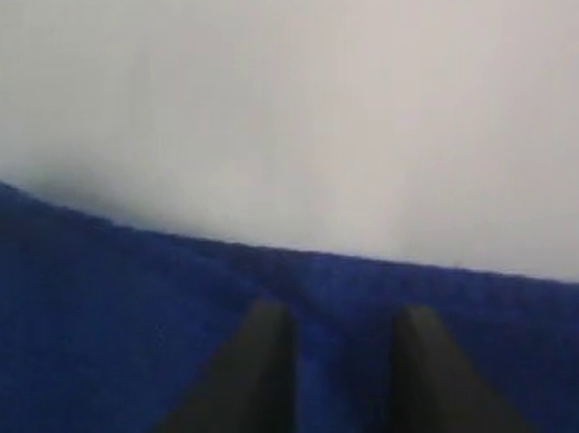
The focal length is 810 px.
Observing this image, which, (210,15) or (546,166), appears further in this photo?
(210,15)

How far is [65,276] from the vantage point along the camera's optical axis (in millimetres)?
147

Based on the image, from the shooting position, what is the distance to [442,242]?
13.1 centimetres

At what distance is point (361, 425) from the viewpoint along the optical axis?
0.125m

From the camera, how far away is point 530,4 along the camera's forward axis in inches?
5.10

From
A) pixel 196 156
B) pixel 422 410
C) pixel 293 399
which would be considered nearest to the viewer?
pixel 422 410

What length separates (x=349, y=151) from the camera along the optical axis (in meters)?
0.140

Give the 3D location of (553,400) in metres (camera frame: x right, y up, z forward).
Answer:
(0.038, -0.026, 0.117)

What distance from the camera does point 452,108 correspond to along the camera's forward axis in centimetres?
13.3

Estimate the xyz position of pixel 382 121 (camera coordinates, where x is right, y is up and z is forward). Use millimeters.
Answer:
(16, 16, 138)

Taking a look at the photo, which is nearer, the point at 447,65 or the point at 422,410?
the point at 422,410

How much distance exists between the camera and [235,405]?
89mm

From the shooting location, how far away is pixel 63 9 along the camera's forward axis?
17.1cm

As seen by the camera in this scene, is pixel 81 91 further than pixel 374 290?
Yes

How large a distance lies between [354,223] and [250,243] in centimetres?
1.9

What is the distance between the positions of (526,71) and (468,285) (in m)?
0.036

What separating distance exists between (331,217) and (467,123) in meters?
0.028

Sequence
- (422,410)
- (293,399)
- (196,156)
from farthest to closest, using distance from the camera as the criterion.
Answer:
(196,156)
(293,399)
(422,410)

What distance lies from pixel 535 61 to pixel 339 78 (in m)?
0.034

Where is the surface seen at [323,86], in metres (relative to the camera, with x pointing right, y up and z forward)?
(0.006, 0.023, 0.143)

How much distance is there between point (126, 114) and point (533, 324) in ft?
0.284

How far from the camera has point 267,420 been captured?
0.094m

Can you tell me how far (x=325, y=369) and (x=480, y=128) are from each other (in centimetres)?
4.6
